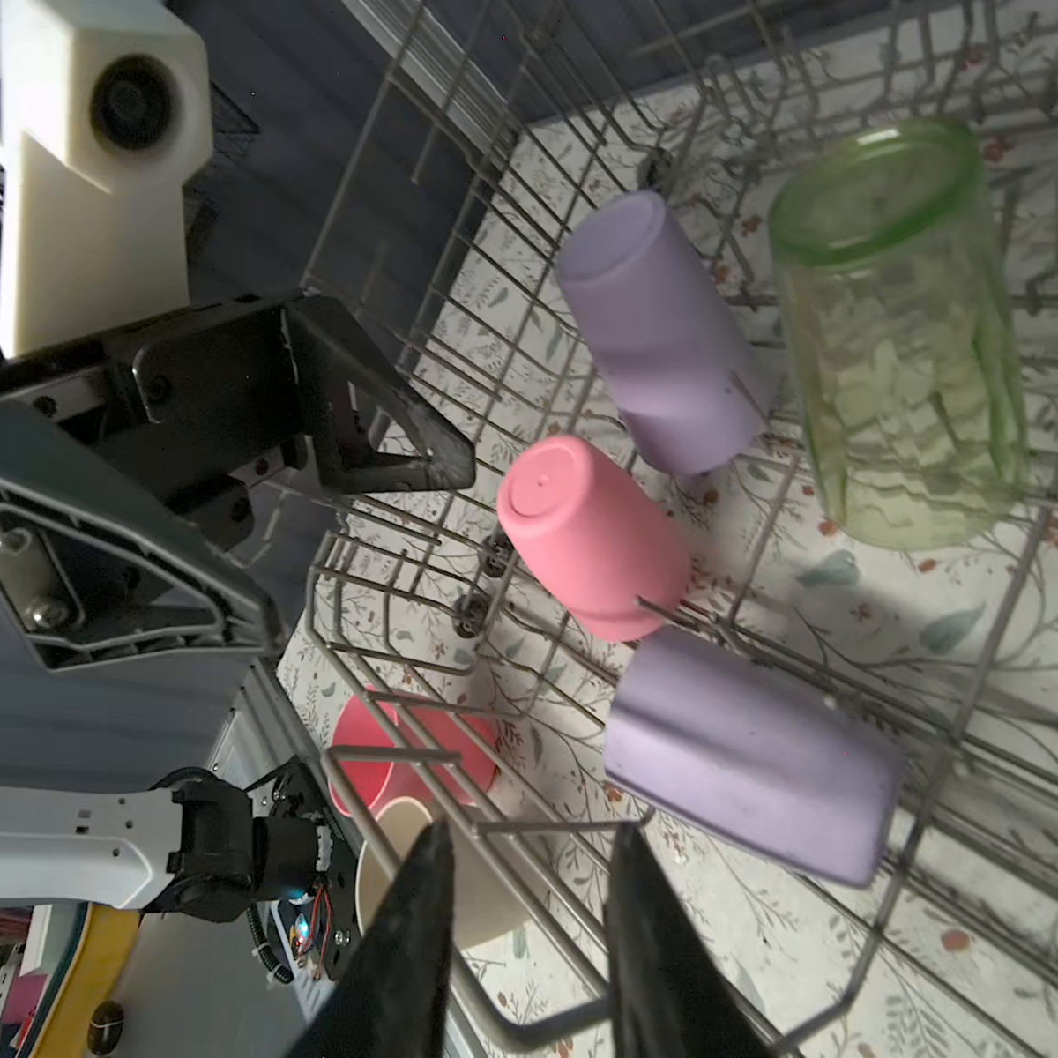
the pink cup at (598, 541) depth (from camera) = 11.2 in
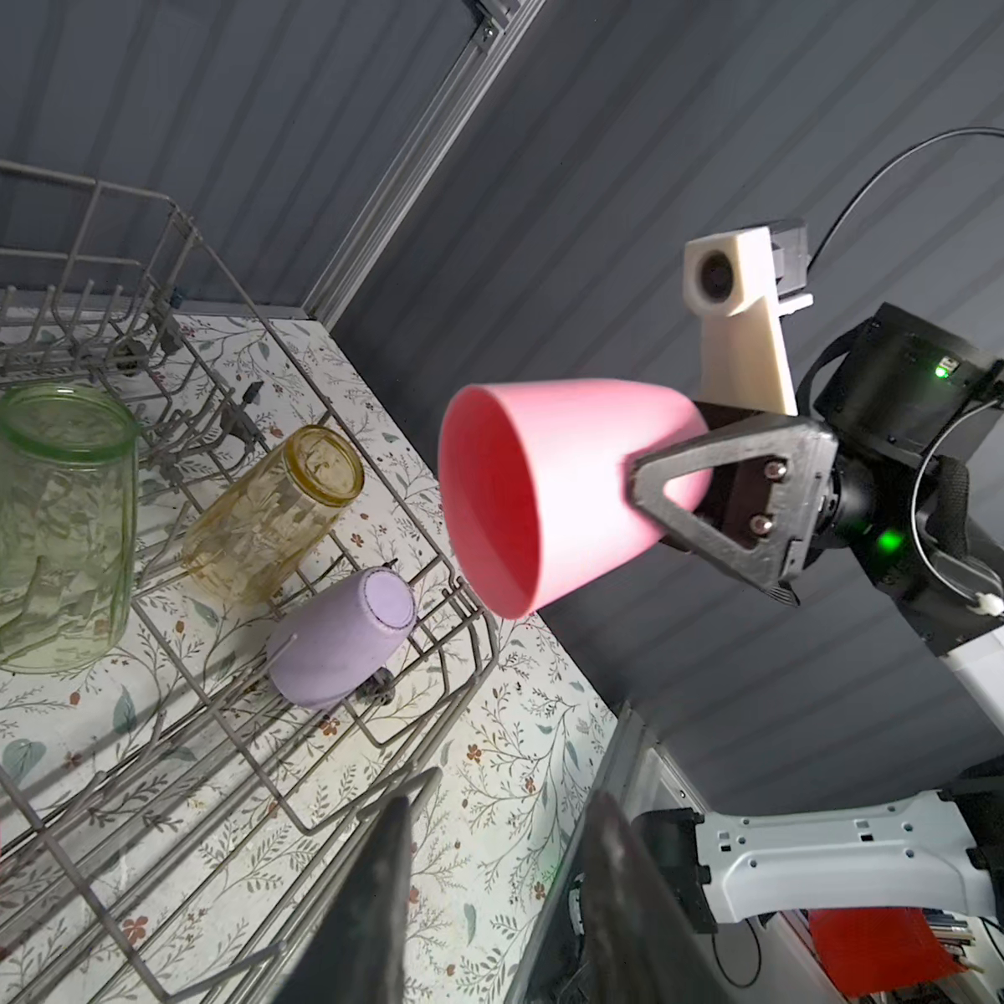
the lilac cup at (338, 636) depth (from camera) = 15.5 in
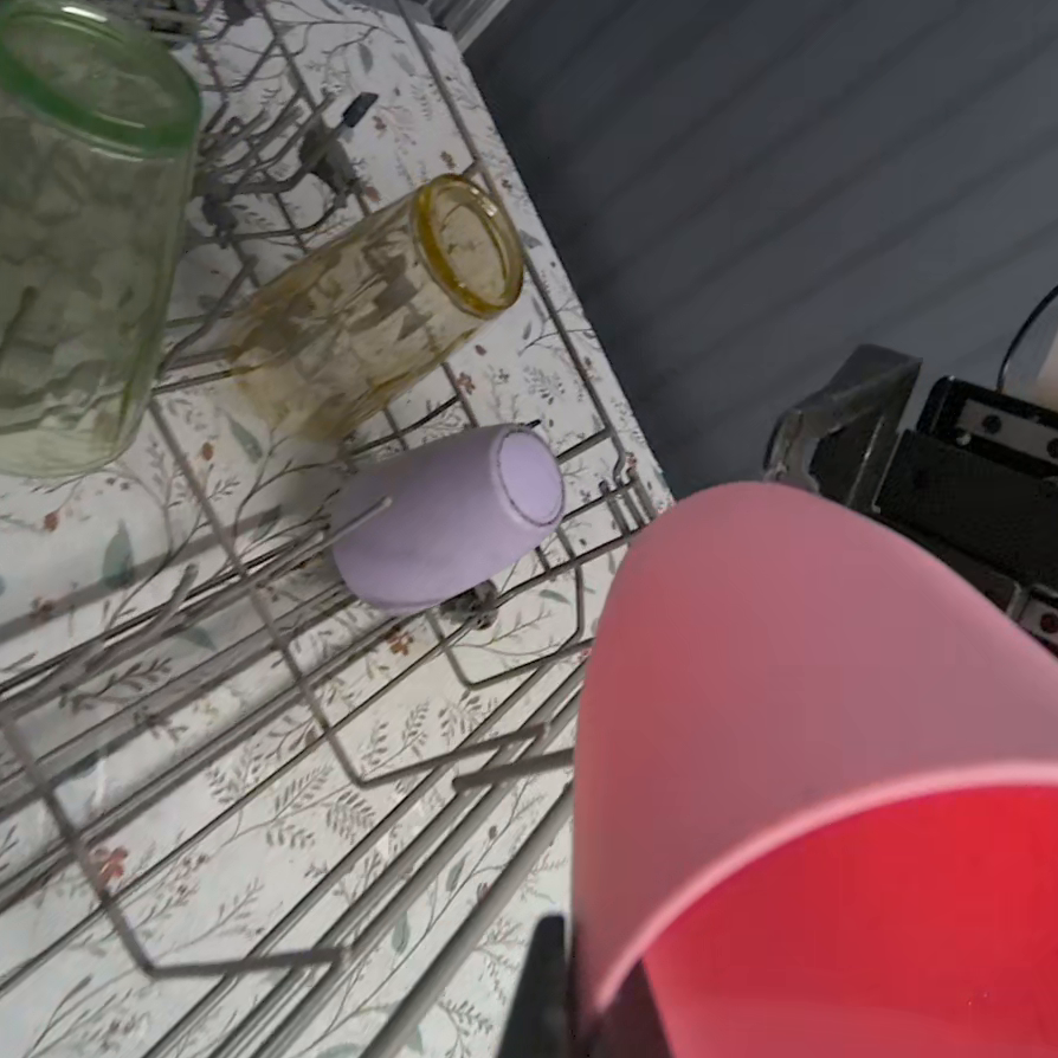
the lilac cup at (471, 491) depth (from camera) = 14.0 in
